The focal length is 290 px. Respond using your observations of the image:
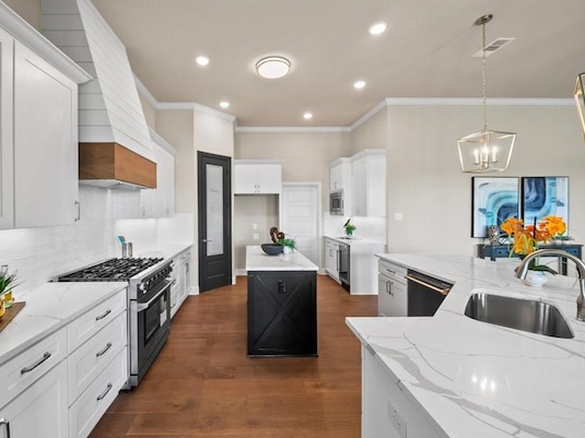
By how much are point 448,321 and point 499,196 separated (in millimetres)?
4786

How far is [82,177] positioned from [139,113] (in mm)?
1151

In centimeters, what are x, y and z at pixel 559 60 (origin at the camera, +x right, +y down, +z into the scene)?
(345, -206, 395)

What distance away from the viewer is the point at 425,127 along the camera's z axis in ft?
16.7

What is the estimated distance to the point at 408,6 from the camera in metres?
2.73

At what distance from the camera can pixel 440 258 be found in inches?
129

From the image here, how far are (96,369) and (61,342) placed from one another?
511 millimetres

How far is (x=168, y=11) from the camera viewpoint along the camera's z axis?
2.66 m

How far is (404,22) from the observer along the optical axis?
9.76 ft

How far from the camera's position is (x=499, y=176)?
17.1ft

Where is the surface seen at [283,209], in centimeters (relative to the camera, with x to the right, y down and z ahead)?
(-22, -23, 664)

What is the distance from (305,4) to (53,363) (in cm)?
324

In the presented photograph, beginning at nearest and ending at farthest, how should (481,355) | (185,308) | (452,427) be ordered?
(452,427), (481,355), (185,308)

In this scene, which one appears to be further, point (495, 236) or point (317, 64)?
point (317, 64)

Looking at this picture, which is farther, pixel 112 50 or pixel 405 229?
pixel 405 229

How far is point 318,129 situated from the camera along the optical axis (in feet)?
21.9

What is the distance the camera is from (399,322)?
141 centimetres

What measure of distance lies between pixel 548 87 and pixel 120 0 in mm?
5993

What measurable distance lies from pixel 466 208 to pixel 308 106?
3271 millimetres

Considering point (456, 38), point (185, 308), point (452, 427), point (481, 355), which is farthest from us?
point (185, 308)

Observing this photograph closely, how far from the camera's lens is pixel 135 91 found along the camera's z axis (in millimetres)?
3071

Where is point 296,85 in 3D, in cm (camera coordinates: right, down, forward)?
(5, -202, 438)

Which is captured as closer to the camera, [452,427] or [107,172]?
[452,427]
